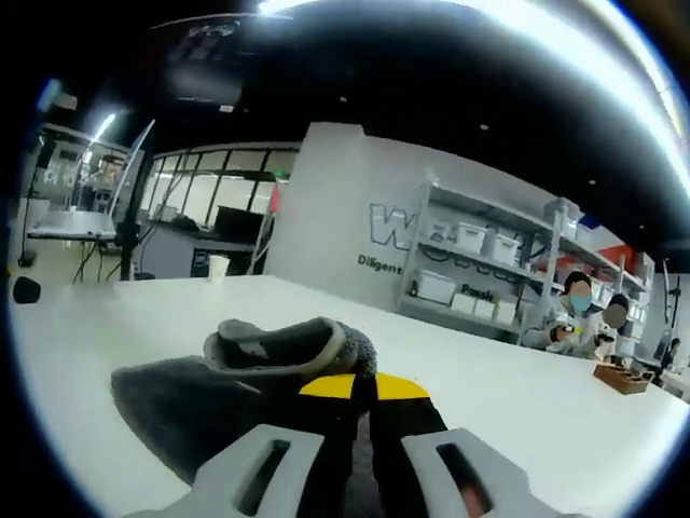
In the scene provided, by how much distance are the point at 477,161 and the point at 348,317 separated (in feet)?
9.031

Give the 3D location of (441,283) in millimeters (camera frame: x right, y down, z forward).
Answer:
(825, 139, 2148)

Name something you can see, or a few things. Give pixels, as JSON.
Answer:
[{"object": "towel", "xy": [281, 371]}]

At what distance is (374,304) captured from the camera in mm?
2653

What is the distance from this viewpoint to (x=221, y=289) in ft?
1.999

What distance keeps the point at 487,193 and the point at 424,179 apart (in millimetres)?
825

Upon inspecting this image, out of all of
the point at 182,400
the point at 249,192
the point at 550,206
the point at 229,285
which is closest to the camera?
the point at 182,400

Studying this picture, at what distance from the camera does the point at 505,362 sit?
62.0 centimetres

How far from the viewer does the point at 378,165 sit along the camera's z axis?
260.7 cm

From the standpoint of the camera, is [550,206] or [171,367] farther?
[550,206]

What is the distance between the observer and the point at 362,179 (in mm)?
2636

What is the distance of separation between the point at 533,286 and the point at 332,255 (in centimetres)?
255.7

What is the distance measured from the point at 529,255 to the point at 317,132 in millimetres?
3163

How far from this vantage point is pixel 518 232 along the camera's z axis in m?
2.312

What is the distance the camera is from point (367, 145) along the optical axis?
2601mm

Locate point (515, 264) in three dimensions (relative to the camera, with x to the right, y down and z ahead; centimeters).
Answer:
(192.9, -5.1, 231.4)

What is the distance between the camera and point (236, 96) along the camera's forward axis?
316 millimetres

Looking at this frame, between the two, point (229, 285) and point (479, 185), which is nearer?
point (229, 285)
